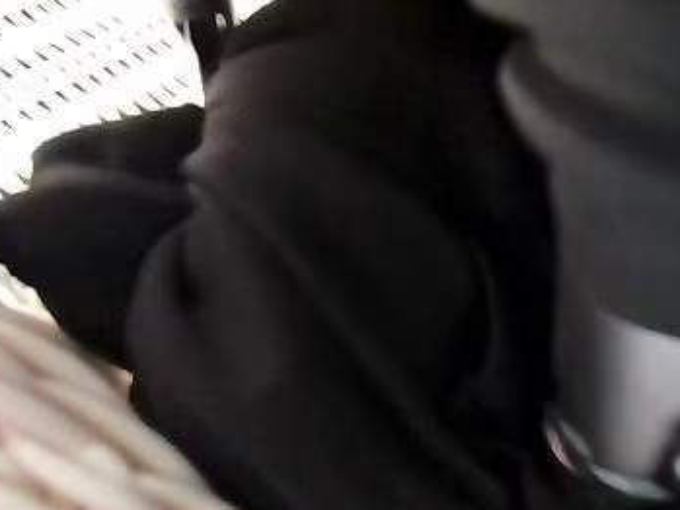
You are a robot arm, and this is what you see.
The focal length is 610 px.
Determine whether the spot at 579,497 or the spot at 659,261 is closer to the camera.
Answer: Going with the spot at 659,261.
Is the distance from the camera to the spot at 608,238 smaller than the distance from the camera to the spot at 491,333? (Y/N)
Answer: Y
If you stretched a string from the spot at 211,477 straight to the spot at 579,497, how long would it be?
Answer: 5.7 centimeters or so.
